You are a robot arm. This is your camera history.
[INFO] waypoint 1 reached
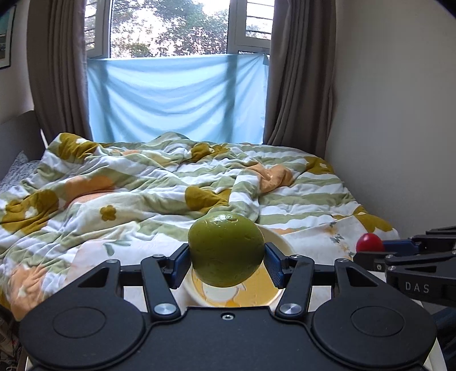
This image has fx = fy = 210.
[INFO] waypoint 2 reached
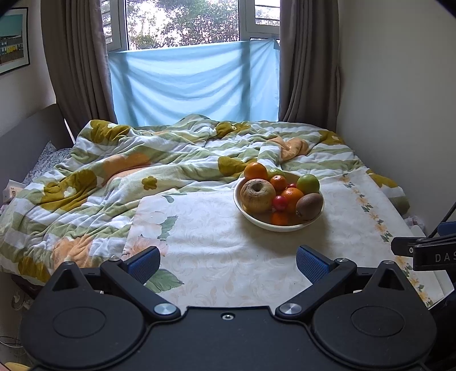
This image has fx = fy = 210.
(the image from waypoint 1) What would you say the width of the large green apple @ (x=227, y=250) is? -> Somewhere near 4.7 centimeters.
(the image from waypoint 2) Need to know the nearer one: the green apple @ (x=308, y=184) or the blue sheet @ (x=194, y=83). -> Closer: the green apple
